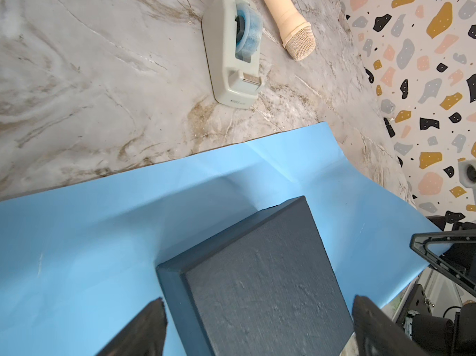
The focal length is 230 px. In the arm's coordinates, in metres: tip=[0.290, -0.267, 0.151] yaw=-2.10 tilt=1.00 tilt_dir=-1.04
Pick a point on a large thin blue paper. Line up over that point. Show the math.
Large thin blue paper: at (43, 263)
Going straight down, the gripper lands at: (194, 303)
Gap right in the image: about -0.078 m
Gap up in the image: about 0.022 m
Image right, in the arm's axes = (cos(yaw), sin(yaw)) = (cos(-2.10), sin(-2.10)) = (-0.505, -0.863)
Image up, in the arm's axes = (-sin(yaw), cos(yaw)) = (0.863, -0.505)
Move = gap right * image right + gap up * image up = -0.078 * (-0.505, -0.863) + 0.022 * (0.863, -0.505) = (0.058, 0.056) m
Goal = tip + move = (0.290, -0.267) + (0.058, 0.056) = (0.348, -0.211) m
Distance to move = sqrt(0.058^2 + 0.056^2) = 0.081 m
Already lined up (within 0.02 m)? 0.081 >= 0.02, so no
